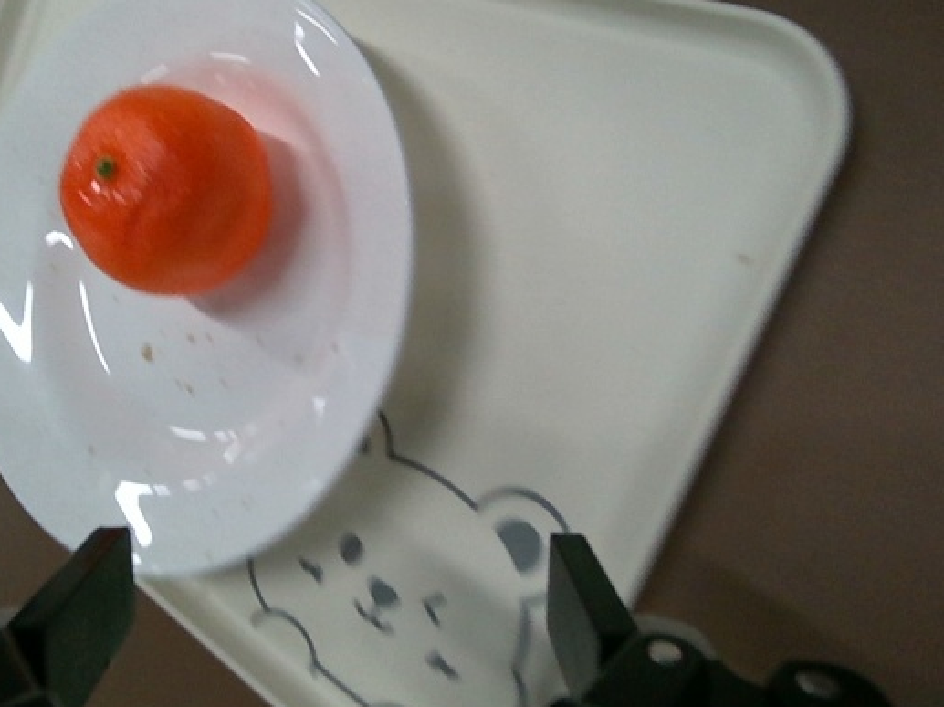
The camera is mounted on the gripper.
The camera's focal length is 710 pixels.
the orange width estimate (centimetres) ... 7.1
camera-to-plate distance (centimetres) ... 24.0
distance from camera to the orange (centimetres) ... 21.9
